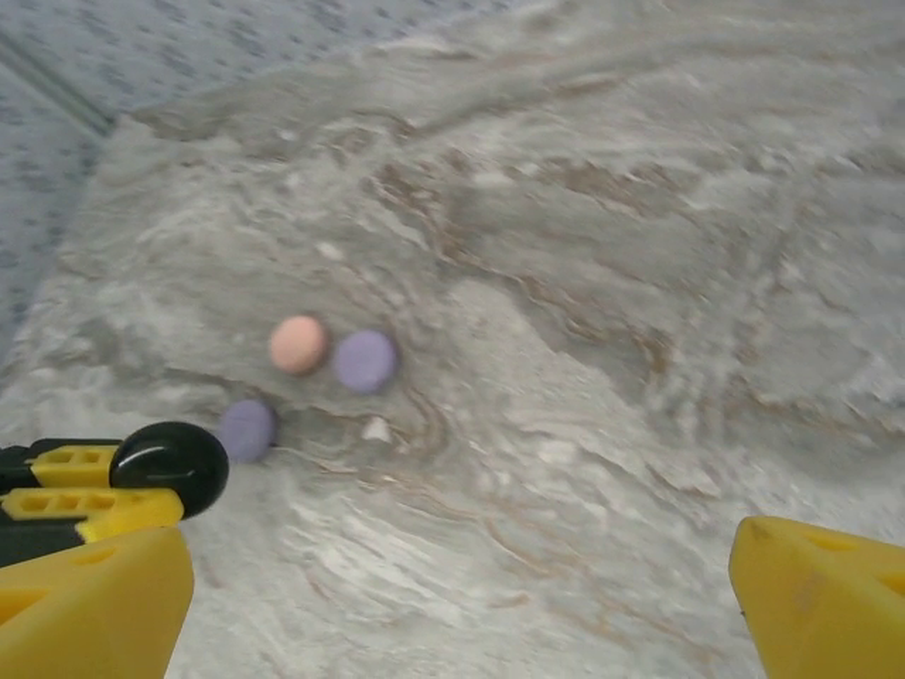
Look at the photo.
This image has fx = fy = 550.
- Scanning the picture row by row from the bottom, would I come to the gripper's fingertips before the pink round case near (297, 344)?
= yes
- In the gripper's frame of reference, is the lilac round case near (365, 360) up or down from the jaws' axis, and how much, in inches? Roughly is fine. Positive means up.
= -5
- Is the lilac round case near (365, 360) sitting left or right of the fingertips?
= left
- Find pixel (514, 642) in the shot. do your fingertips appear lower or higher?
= higher
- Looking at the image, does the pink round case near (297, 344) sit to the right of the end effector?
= no
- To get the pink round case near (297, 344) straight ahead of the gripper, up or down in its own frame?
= down
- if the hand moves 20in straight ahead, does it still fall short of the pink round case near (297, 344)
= no
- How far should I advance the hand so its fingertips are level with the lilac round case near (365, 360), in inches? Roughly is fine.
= 12
